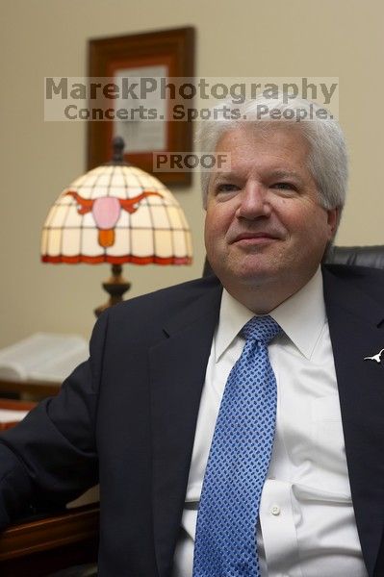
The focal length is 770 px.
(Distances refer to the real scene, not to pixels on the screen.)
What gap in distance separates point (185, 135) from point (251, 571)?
2202mm

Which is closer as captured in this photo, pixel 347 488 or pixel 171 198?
pixel 347 488

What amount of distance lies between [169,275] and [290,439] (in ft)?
6.21

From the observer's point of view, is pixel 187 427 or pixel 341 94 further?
pixel 341 94

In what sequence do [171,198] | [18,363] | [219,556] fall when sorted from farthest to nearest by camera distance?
[18,363] > [171,198] > [219,556]

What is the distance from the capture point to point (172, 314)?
175cm

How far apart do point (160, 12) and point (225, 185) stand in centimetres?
200

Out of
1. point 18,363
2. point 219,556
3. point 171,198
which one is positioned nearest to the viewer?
point 219,556

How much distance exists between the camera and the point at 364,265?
194 cm

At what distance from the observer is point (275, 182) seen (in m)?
1.56

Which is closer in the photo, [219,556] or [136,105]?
[219,556]

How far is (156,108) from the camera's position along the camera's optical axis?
11.0 feet

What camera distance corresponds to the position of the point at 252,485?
146 cm

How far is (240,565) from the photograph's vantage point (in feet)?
4.64

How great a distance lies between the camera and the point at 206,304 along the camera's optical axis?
5.71 feet

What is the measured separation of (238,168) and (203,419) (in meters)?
0.51

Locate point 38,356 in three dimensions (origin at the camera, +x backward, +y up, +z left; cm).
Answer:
(-322, -28, 64)

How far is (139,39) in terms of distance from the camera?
3377mm

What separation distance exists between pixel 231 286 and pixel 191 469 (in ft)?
1.26

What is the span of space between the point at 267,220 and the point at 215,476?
0.51 meters

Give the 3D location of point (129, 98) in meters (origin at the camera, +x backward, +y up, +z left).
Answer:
(-3.42, 0.84, 0.28)

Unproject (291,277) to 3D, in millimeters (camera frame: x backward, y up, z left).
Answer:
(-1569, 22, -201)

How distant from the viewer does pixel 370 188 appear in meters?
2.83
